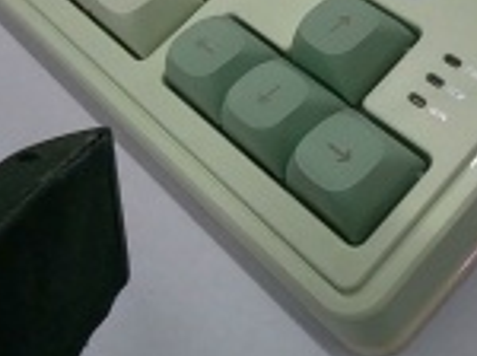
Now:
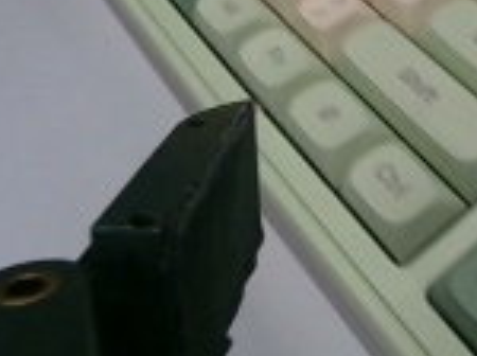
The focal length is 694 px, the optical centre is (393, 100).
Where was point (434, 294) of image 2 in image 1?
[166, 74]
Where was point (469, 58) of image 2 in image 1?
out of view
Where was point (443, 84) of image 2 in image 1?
out of view
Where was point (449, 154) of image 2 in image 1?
out of view
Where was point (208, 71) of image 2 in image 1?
out of view
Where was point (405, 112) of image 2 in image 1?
out of view
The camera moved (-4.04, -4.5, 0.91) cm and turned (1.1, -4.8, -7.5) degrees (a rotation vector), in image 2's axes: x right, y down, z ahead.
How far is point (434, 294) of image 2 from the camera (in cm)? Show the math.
Same point in image 1: (166, 74)
Lens distortion: small
With the camera's turn undone = (166, 74) rotated by (-1.1, 4.8, 7.5) degrees = (233, 63)
Shift in y = 63 − 294 = -231 px
Pixels from centre = 63 − 100 = -37 px
Depth = (focal length × move down − pixels from centre × move ahead) / shift = (694 × (-4.5) − (-37) × 0.91) / (-231) = (-3123 − (-33.67)) / (-231) = -3089.33 / (-231) = 13.4 cm
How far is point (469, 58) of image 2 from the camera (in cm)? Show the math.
Same point in image 1: out of view, so can't triangulate
Depth ≈ 15.4 cm
